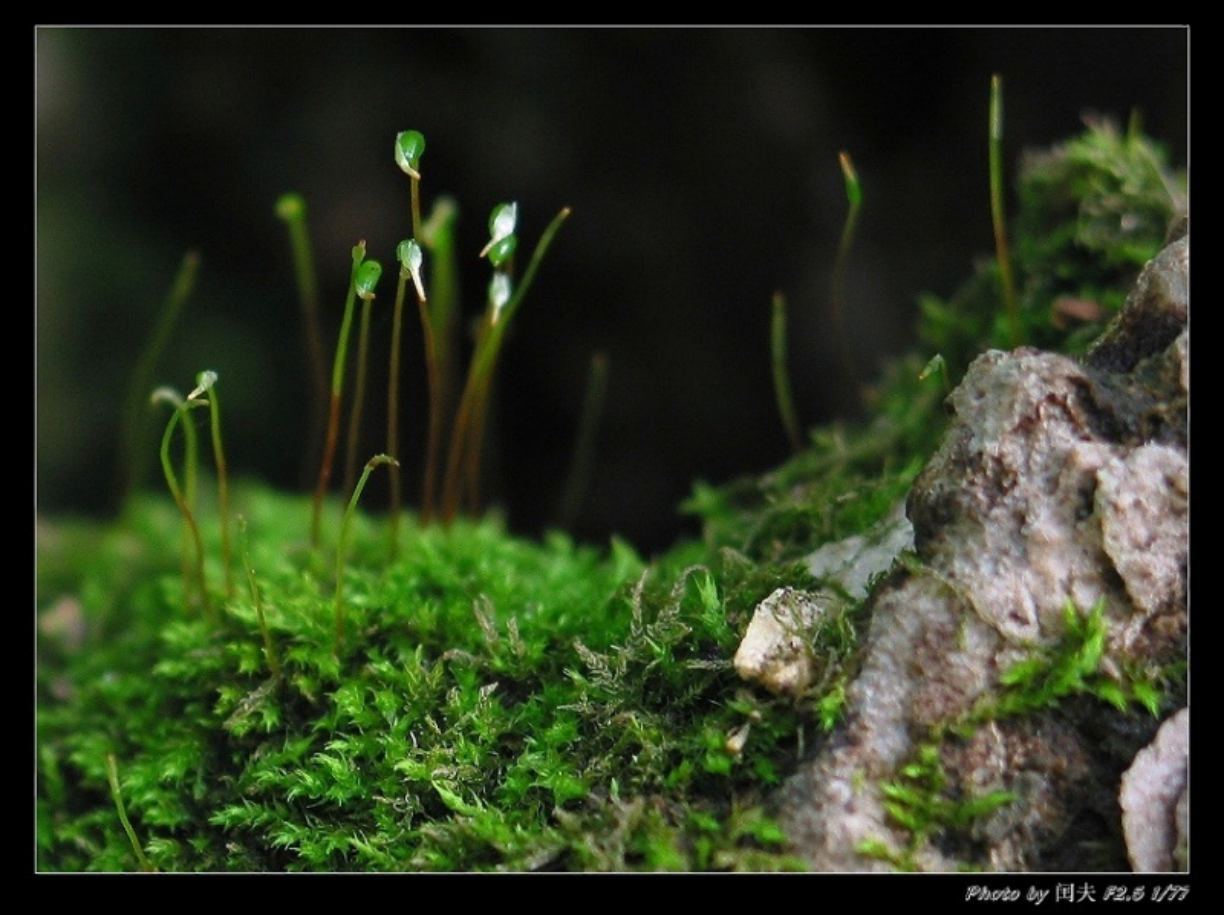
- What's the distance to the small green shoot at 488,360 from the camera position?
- 77 millimeters.
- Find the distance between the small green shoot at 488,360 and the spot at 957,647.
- 28 millimeters.
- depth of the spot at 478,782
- 64 millimeters.
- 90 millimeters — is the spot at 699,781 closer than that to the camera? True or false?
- True.
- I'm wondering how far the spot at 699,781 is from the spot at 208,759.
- 22 millimeters.
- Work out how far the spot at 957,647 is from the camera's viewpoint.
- 61 millimeters.
